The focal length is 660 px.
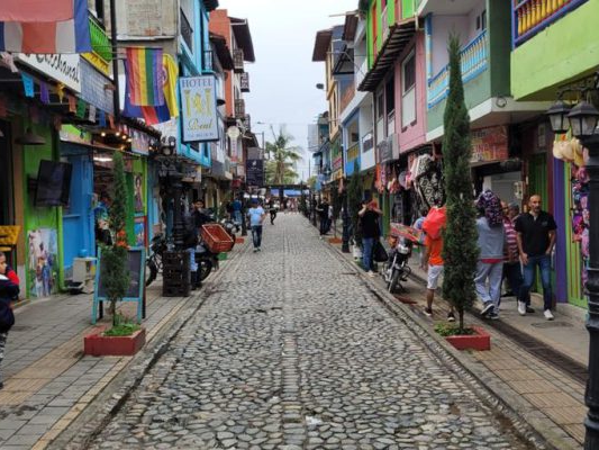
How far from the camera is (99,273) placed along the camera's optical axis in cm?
891

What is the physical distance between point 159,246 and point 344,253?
9180 millimetres

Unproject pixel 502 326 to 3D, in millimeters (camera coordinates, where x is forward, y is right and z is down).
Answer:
(9234, 2842, 1421)

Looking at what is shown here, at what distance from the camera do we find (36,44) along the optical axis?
8117 millimetres

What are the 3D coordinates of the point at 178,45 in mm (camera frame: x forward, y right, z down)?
(21427, -3939, -5818)

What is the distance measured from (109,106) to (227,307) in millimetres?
6523

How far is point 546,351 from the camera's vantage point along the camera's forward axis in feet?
25.2

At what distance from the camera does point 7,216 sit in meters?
10.7

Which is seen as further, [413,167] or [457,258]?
[413,167]

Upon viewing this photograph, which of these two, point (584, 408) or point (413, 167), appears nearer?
point (584, 408)

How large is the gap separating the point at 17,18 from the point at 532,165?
845 centimetres

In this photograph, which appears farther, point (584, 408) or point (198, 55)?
point (198, 55)

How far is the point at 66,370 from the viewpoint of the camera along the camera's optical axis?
687cm

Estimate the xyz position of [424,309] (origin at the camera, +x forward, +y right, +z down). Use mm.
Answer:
(10646, 2010, 1367)

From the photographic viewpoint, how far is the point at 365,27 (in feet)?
85.2

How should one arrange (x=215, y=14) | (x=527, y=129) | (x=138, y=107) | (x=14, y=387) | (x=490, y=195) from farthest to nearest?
1. (x=215, y=14)
2. (x=138, y=107)
3. (x=527, y=129)
4. (x=490, y=195)
5. (x=14, y=387)

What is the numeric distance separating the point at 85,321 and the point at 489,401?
6.11 m

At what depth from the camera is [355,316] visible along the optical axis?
10.2 m

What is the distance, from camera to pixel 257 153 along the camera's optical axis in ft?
195

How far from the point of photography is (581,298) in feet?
31.2

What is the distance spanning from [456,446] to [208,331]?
498cm

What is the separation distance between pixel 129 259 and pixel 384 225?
19.1 meters

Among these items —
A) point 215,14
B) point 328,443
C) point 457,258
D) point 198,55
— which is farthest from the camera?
point 215,14
